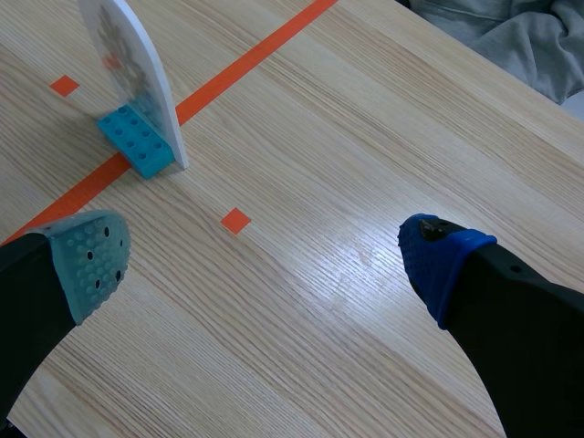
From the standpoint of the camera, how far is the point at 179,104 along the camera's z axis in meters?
0.358

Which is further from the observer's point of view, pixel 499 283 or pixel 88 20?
pixel 88 20

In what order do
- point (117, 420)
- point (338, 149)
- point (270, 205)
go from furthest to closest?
1. point (338, 149)
2. point (270, 205)
3. point (117, 420)

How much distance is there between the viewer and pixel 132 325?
10.68 inches

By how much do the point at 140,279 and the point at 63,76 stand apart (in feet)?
0.736

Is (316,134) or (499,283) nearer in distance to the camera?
(499,283)

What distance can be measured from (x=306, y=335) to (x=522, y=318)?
0.784ft

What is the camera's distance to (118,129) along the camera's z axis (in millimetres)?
309

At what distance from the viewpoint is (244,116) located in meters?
0.366

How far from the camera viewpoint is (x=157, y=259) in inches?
11.58

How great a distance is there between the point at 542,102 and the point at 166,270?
1.628ft

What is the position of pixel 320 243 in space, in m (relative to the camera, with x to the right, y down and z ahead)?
(0.021, 0.024, 0.326)

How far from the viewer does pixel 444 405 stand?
29.0cm

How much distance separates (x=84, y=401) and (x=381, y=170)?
321 mm

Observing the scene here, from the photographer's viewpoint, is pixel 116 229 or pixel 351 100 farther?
pixel 351 100

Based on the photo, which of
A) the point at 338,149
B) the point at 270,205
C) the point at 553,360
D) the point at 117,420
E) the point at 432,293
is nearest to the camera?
the point at 553,360

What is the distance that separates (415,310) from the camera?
1.040 feet

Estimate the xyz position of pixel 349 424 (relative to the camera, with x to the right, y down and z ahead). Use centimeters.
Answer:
(4.0, 16.0, 27.2)

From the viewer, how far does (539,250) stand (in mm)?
366

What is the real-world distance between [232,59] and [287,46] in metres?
0.070

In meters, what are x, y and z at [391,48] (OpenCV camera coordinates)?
(0.118, -0.213, 0.447)

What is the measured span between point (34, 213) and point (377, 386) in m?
0.314

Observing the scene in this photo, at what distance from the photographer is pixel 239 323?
28.7 cm
